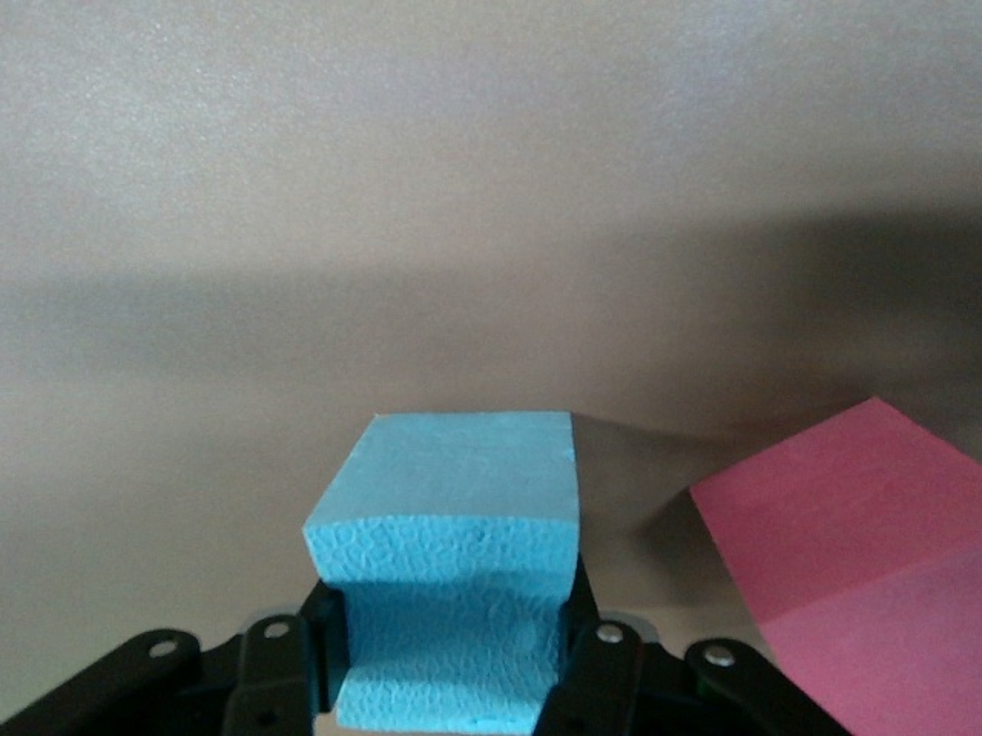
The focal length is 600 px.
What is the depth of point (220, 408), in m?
0.182
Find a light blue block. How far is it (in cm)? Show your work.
Pixel: (445, 528)
Edge pixels: (318, 572), (574, 572)
Span in the image = 574 - 318 = 256 px
True span ≈ 5.5 cm
Distance from the camera = focal length × true span / span in the image = 600 × 5.5 / 256 = 12.9 cm
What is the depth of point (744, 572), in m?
0.140
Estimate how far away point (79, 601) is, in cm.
21.2
